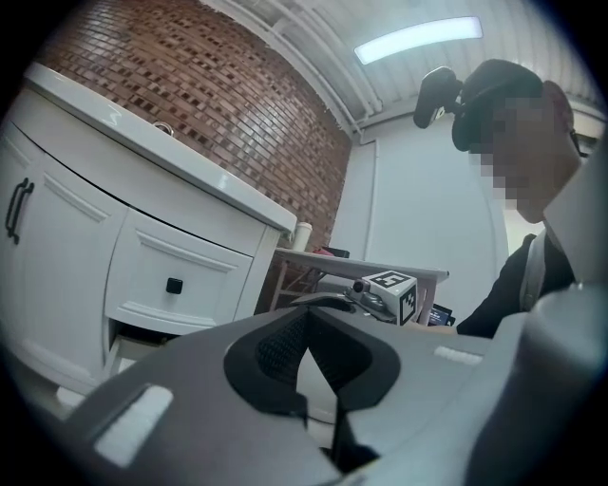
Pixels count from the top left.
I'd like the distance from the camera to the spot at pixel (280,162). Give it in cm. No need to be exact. 98
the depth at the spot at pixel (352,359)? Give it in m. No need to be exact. 0.06
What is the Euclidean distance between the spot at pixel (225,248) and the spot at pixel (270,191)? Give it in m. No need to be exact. 0.73
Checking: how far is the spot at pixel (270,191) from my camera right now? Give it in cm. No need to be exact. 94
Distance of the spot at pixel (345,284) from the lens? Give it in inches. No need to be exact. 43
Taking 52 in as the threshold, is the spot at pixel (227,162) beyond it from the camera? no
